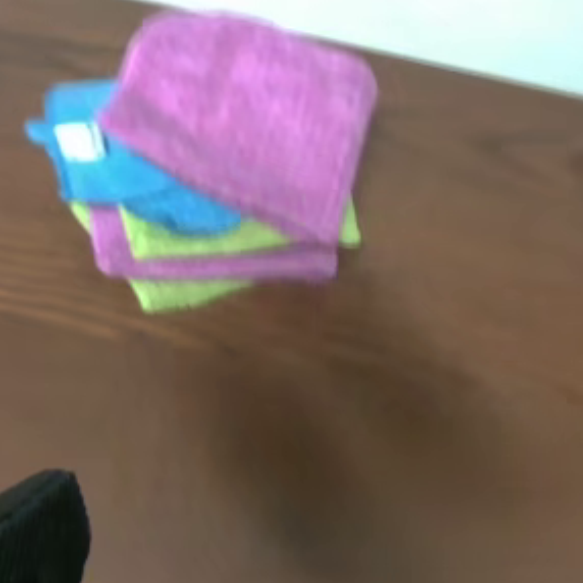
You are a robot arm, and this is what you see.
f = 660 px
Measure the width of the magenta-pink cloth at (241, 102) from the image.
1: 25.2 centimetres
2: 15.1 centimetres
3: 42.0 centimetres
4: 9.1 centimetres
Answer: 2: 15.1 centimetres
